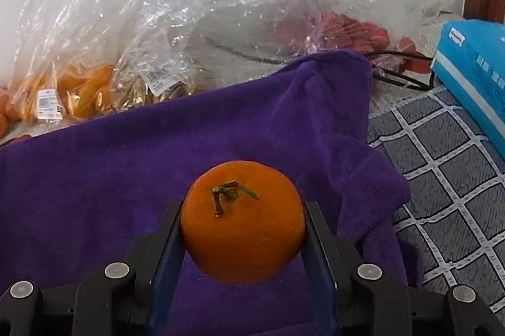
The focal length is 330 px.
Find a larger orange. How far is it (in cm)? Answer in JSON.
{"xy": [244, 245], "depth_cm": 8.9}
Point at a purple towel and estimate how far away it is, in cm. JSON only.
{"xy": [62, 202], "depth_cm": 25.3}
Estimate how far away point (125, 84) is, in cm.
31.4
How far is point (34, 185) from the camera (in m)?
0.269
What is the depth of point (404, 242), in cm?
17.0
